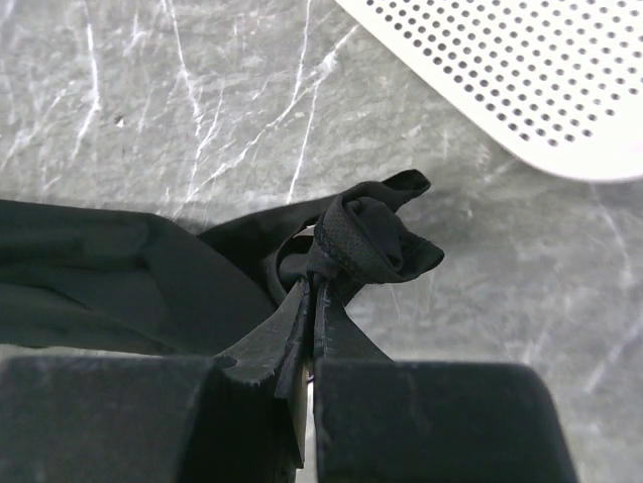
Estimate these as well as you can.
Which would the camera see as farther away: the point at (443, 247) or the shirt @ (367, 236)? Reply in plain English.

The point at (443, 247), by depth.

How far does the camera sit from the point at (45, 279) in mm? Roughly is fine. Reply in plain English.

The camera is 386 mm from the point at (45, 279).

How far is the point at (150, 290) from where the picture was taken in mm? Roughly is fine. Reply in plain English.

About 341 mm.

Not the pixel distance, the real one: how far is the point at (199, 40) from the shirt @ (367, 236) in mm? Roughly is fine. Reply in plain English.

They're about 353 mm apart.

Work out how far the point at (583, 70) is from the point at (150, 290). Report lengths in mm. Roughly is fine. Reply in plain English.

Just about 390 mm.

